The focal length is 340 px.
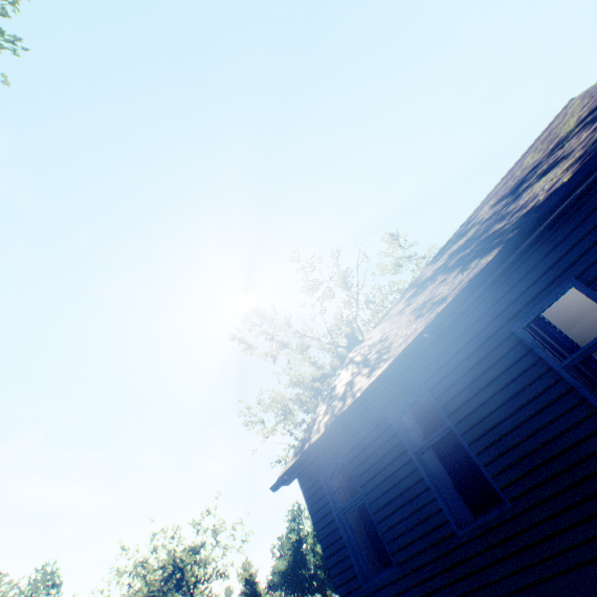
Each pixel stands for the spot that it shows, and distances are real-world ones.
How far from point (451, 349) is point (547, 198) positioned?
266 centimetres

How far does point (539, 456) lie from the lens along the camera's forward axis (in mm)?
4653

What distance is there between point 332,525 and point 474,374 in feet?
15.1

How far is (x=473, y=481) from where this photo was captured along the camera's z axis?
5.57 meters

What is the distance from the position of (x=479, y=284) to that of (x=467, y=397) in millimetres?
1838

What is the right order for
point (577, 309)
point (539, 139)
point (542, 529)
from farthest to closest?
point (577, 309), point (539, 139), point (542, 529)

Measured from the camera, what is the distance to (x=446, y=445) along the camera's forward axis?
6057mm

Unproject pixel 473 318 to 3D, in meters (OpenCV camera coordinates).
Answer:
(2.89, 0.34, 5.64)

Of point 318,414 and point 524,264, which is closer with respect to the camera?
point 524,264

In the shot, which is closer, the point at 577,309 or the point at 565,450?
the point at 565,450

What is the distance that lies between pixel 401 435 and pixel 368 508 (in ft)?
5.52

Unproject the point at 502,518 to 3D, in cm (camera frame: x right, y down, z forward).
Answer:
(289, 314, 488)

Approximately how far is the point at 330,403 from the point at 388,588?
4188 millimetres

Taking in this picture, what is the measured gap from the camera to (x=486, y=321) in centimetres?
547

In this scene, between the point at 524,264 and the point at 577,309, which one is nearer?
the point at 524,264

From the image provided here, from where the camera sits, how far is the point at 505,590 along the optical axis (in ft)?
15.5

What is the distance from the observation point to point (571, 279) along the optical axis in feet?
15.3

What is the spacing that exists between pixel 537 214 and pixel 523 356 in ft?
6.69

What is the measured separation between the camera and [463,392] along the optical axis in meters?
5.58

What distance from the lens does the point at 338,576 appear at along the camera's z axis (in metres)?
6.93

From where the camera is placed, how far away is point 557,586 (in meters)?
4.30

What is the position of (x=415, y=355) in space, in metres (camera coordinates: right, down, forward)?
(2.11, 1.04, 6.19)

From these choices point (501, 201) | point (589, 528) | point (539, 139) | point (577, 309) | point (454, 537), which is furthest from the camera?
point (577, 309)
